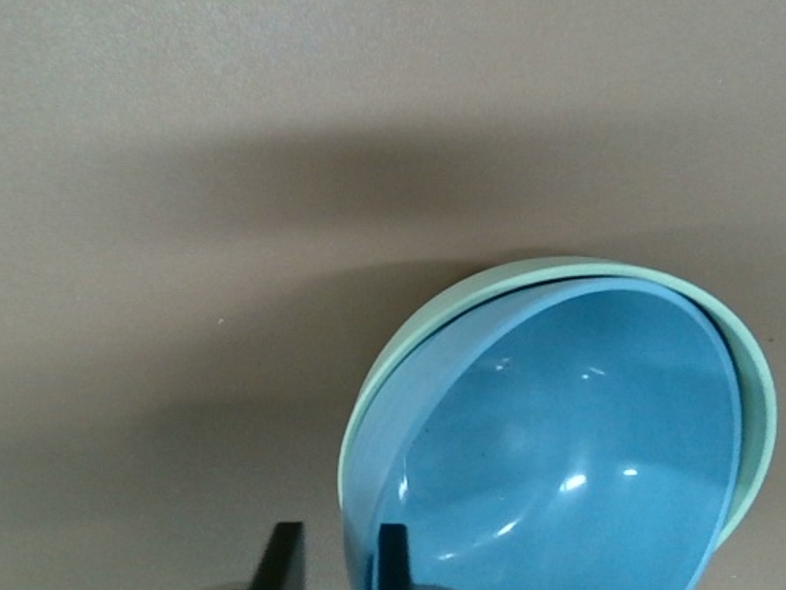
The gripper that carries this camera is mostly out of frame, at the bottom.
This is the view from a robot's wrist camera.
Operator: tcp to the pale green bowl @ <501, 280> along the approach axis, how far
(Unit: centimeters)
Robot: 3.8 centimeters.
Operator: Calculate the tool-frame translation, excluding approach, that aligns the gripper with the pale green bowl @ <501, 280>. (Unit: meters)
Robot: 0.050 meters to the right, 0.075 meters up.
